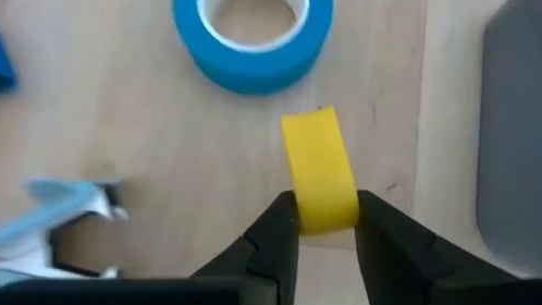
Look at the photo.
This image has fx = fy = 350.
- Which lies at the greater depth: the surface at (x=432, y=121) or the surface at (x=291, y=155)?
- The surface at (x=432, y=121)
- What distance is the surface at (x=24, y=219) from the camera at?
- Around 0.129m
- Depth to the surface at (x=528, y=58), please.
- Around 0.119m
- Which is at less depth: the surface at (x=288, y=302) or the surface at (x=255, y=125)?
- The surface at (x=288, y=302)
